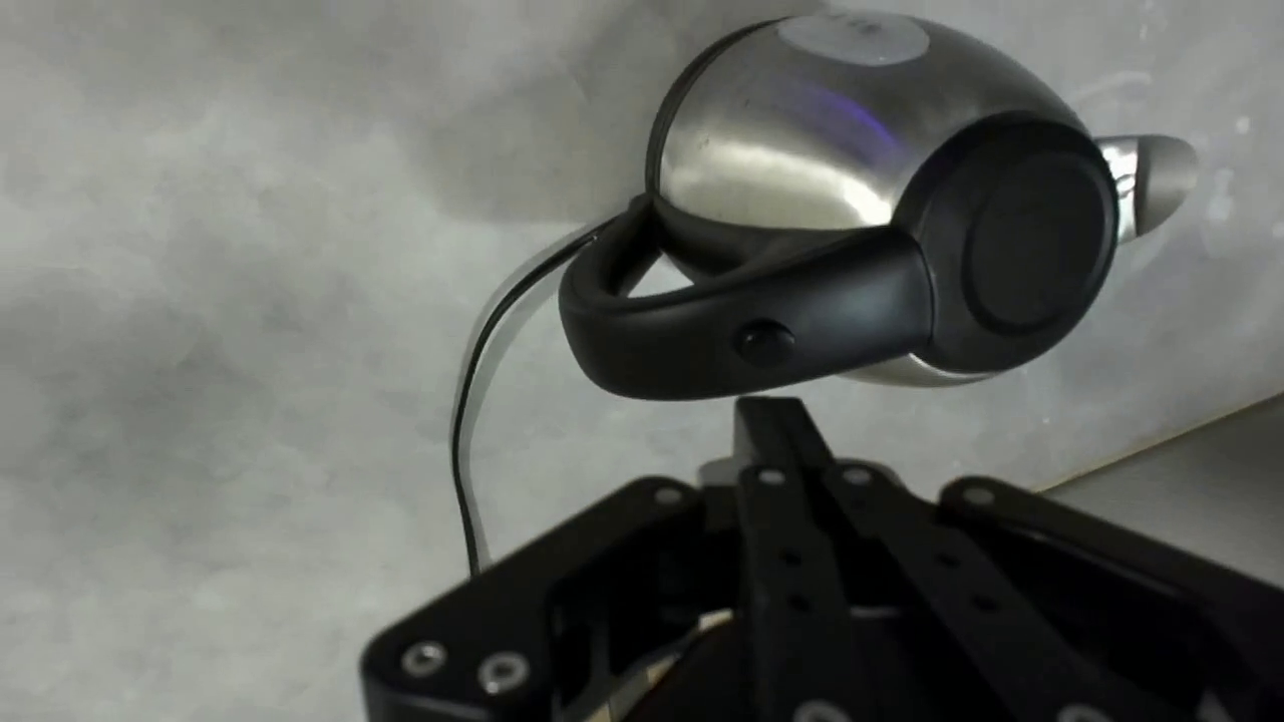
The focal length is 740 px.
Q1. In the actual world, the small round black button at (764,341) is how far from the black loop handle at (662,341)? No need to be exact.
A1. 3 centimeters

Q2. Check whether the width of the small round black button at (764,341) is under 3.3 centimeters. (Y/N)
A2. Y

